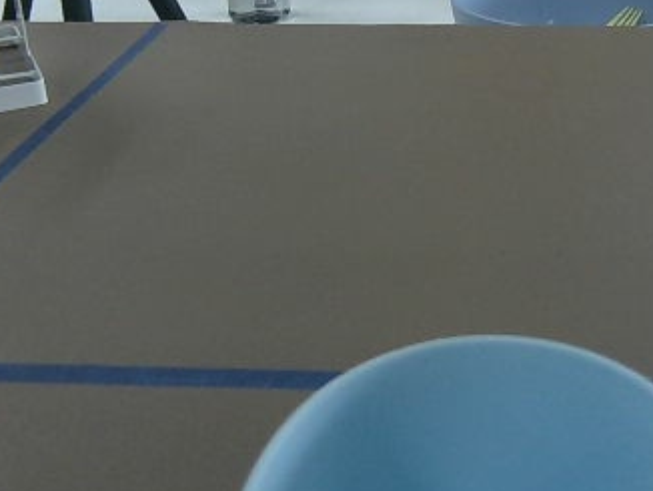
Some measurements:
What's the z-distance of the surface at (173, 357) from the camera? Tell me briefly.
Estimated at 32.6 cm.
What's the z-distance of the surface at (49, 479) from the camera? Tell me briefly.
Estimated at 27.9 cm.
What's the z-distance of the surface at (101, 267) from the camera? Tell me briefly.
Estimated at 38.1 cm.
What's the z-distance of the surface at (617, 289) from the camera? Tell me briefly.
Estimated at 34.2 cm.
